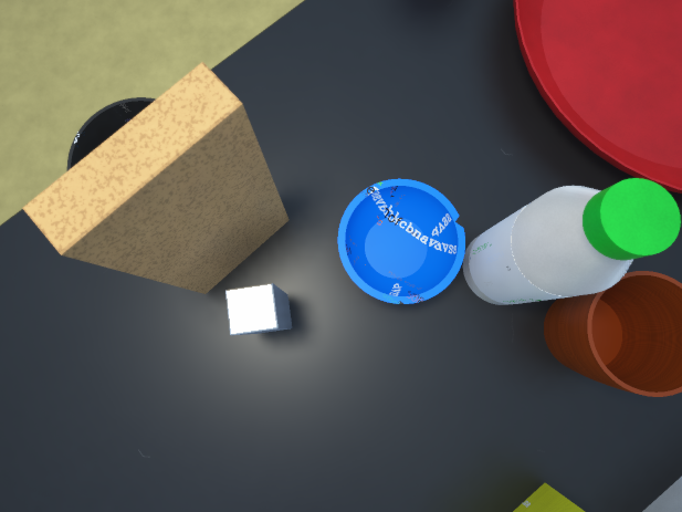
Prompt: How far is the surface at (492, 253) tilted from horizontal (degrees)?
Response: 90

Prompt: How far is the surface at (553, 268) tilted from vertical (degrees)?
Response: 24

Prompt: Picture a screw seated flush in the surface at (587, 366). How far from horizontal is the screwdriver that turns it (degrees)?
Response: 4

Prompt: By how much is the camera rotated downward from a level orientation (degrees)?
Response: 81

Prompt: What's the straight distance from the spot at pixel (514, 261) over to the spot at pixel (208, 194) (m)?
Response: 0.15

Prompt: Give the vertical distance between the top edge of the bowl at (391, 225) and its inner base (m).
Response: 0.03

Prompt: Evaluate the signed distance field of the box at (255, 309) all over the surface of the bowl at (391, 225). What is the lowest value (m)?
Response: 0.04

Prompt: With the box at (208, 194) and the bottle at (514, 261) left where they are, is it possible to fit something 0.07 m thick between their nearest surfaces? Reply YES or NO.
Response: YES

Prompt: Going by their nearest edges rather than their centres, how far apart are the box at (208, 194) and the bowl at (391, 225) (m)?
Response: 0.04

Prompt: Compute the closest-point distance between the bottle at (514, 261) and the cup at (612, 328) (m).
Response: 0.01

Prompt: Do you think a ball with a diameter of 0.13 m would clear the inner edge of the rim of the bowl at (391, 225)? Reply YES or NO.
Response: NO

